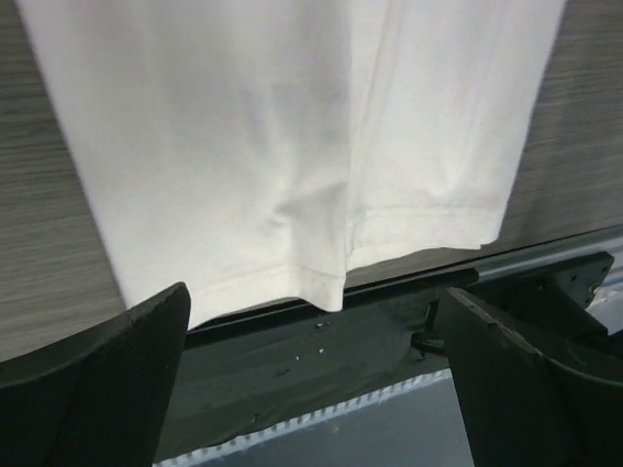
### Point 243,125 is less than 100 millimetres from camera, true? True or false?
False.

### 80 millimetres: is point 22,206 farther than that from the camera? True or false?
True.

### What is the Euclidean distance between point 491,174 and point 109,388, in mm? Leave out the unit.
262

### Estimate how far point 3,310 lies from point 119,204 in the physical scene. Report lengths in mm. Leave out the unit.
79

### Now determine: point 491,174 or point 135,106, which is farther from the camera?
point 491,174

